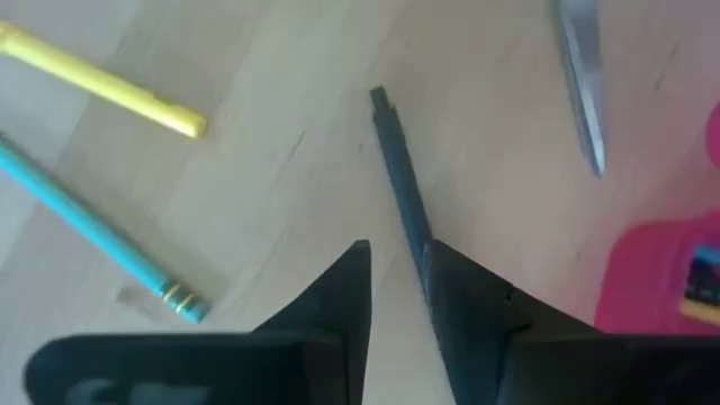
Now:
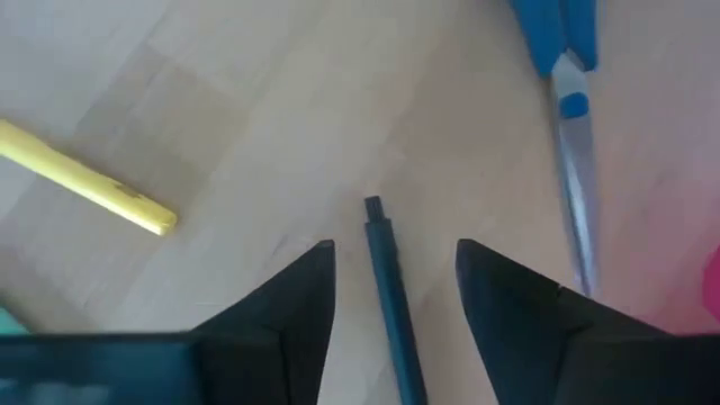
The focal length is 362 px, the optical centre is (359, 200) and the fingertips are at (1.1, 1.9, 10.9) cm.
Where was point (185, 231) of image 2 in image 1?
[214, 132]
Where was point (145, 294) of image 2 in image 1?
[187, 190]
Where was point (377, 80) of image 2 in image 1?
out of view
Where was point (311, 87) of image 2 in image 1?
out of view
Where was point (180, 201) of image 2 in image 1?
[208, 107]
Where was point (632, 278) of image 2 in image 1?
[642, 155]
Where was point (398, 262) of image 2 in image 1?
[406, 148]
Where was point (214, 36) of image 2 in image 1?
out of view
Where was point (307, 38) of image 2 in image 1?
out of view
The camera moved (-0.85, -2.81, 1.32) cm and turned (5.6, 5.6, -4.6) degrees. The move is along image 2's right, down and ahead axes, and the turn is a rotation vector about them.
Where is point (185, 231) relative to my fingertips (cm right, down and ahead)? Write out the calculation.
In image 1: (214, 132)
Lens distortion: small
Corrected for the turn = (214, 132) rotated by (-5.6, -5.6, 4.6) degrees = (179, 153)
Shift in y = 153 - 231 = -78 px
Pixels from centre = 153 - 200 = -47 px
Depth = (focal length * move down - pixels from centre * move ahead) / shift = (362 * (-2.81) - (-47) * 1.32) / (-78) = (-1017.22 - (-62.04)) / (-78) = -955.18 / (-78) = 12.2 cm
Right of the camera = (x - centre x) * depth / focal length = (185 - 359) * 12.2 / 362 = -5.9 cm
Down from the camera = (y - centre y) * depth / focal length = (231 - 200) * 12.2 / 362 = 1.0 cm
Offset = (right, down, depth) - fingertips = (-5.9, 1.0, 12.2) - (1.1, 1.9, 10.9) = (-7.0, -0.9, 1.3) cm
Between the fingers? no
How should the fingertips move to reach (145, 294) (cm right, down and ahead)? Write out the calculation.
In image 1: (187, 190)
Lens distortion: small
Corrected for the turn = (187, 190) rotated by (-5.6, -5.6, 4.6) degrees = (141, 210)
Shift in y = 210 - 294 = -84 px
Pixels from centre = 210 - 200 = 10 px
Depth = (focal length * move down - pixels from centre * move ahead) / shift = (362 * (-2.81) - 10 * 1.32) / (-84) = (-1017.22 - 13.2) / (-84) = -1030.42 / (-84) = 12.3 cm
Right of the camera = (x - centre x) * depth / focal length = (145 - 359) * 12.3 / 362 = -7.3 cm
Down from the camera = (y - centre y) * depth / focal length = (294 - 200) * 12.3 / 362 = 3.2 cm
Offset = (right, down, depth) - fingertips = (-7.3, 3.2, 12.3) - (1.1, 1.9, 10.9) = (-8.4, 1.3, 1.4) cm
Between the fingers? no
